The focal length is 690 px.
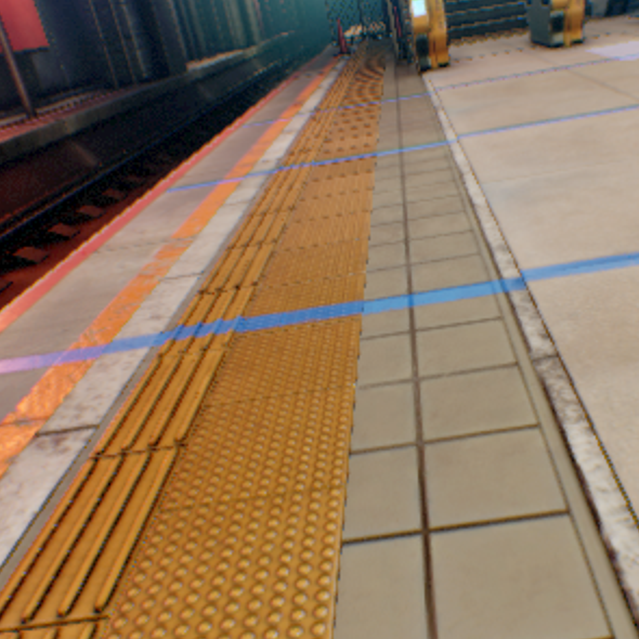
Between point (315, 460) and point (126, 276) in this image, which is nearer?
point (315, 460)

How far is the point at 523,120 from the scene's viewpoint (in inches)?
217

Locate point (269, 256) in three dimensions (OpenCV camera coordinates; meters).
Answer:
(-0.23, -0.32, 3.60)

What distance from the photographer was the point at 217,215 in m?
4.68

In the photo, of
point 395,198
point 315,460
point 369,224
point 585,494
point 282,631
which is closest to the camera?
point 282,631

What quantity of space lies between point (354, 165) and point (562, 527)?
13.5ft

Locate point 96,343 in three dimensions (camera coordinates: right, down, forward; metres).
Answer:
(-0.93, 0.10, 3.09)

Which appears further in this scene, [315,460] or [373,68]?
[373,68]

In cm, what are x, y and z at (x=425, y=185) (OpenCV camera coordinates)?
(70, -86, 435)

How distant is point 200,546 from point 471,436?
742 mm

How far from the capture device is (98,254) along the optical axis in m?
4.42

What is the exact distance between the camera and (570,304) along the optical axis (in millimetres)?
2366

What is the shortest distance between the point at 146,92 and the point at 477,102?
13.9 metres

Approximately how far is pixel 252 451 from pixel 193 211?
323cm

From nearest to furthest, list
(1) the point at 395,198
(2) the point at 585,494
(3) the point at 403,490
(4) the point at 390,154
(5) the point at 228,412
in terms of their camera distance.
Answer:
(2) the point at 585,494 < (3) the point at 403,490 < (5) the point at 228,412 < (1) the point at 395,198 < (4) the point at 390,154

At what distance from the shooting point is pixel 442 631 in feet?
4.33

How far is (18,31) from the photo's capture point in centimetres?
1722

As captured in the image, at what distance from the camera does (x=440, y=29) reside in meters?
9.80

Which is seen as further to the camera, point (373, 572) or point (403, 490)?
point (403, 490)

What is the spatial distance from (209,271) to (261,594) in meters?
2.31

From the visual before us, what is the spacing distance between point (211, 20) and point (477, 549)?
115 feet

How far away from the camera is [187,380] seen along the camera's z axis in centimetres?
250

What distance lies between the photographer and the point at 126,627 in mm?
1533
